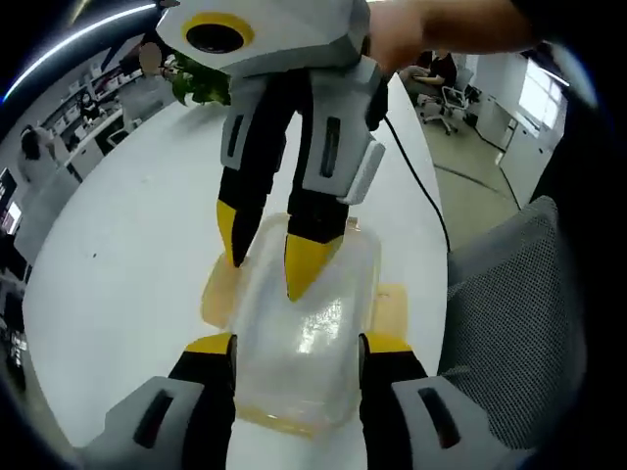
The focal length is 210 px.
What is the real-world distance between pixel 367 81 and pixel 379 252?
0.211 metres

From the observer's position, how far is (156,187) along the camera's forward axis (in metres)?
0.343

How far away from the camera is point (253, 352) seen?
0.185 meters

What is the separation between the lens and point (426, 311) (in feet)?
0.663

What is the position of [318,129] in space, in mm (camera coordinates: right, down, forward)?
(5, -48, 83)

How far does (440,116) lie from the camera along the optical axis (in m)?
2.048

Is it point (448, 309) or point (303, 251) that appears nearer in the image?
point (303, 251)

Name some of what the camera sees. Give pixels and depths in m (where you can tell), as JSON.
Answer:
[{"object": "green plant", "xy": [201, 86], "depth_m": 0.413}, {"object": "clear plastic food container", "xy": [304, 338]}, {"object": "white table", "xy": [127, 255]}, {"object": "grey mesh chair", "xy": [524, 313]}, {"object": "black cable", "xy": [424, 190]}]

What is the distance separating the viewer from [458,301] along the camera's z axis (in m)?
0.219

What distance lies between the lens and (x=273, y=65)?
7.6 centimetres

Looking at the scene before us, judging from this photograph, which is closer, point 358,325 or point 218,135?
point 358,325

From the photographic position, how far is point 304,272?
0.355 ft

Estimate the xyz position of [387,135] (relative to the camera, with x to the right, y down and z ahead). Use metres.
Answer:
(0.182, -0.236, 0.413)

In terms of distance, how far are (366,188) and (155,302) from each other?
11.10 inches

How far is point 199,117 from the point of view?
54.0 cm

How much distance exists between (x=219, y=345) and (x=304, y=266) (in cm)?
6.1

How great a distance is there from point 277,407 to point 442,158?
90.29 inches

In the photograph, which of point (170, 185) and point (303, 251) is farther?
point (170, 185)
